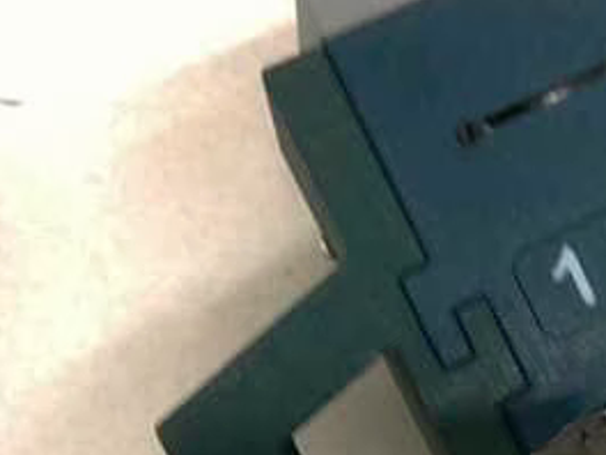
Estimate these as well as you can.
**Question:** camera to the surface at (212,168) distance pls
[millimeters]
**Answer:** Roughly 245 millimeters.

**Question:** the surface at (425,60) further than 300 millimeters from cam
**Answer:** no

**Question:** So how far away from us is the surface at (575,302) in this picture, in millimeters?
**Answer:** Close to 153 millimeters.

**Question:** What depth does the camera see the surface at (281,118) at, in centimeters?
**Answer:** About 15.9 centimeters from the camera.

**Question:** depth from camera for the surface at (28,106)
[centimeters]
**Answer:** Maybe 24.6 centimeters.

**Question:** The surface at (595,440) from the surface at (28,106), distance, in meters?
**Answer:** 0.168 meters

